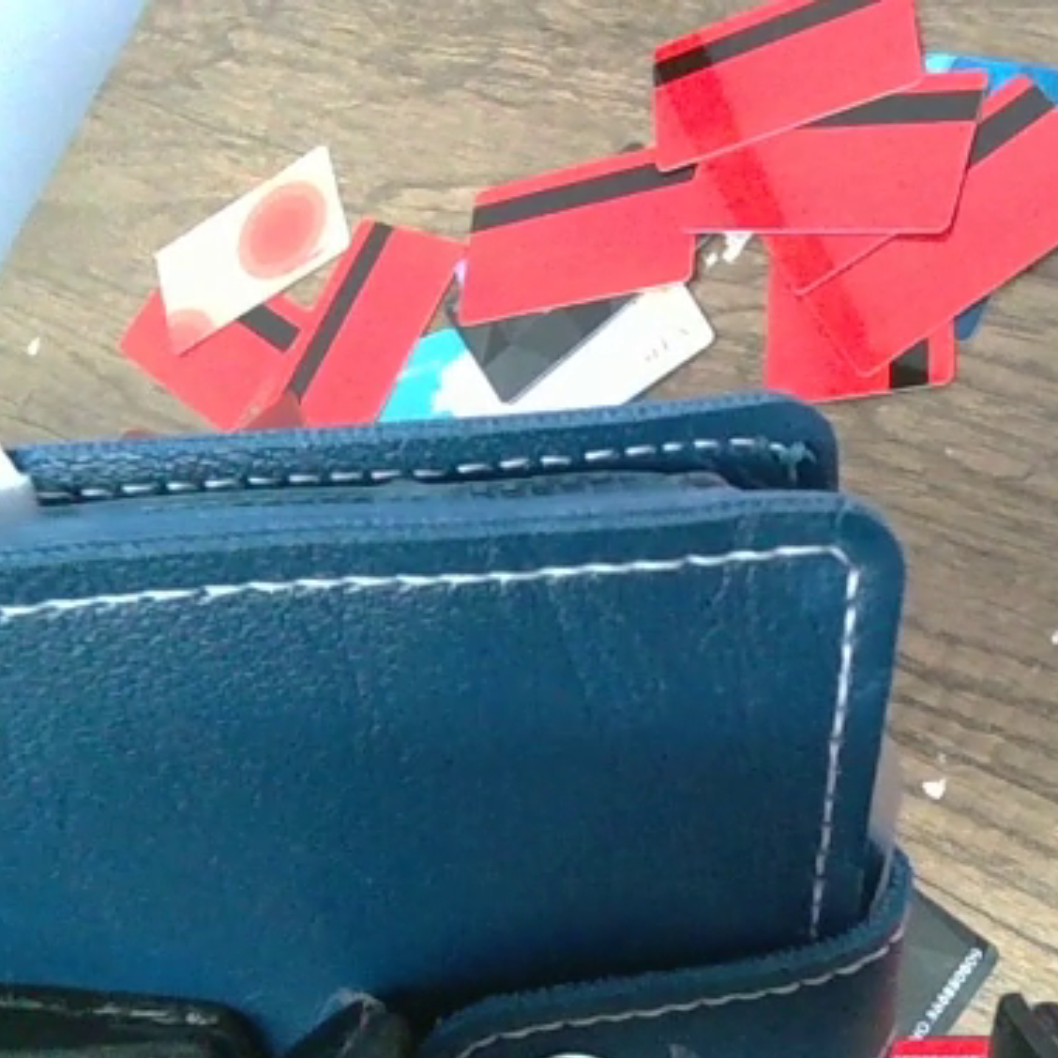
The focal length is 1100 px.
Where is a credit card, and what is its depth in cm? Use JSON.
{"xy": [879, 167], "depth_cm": 32.2}
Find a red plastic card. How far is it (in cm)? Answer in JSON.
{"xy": [592, 232], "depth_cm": 35.9}
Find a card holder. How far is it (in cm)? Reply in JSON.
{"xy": [474, 724], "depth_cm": 7.5}
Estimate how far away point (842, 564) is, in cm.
7.0
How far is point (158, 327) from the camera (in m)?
0.433
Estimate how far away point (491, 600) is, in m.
0.070
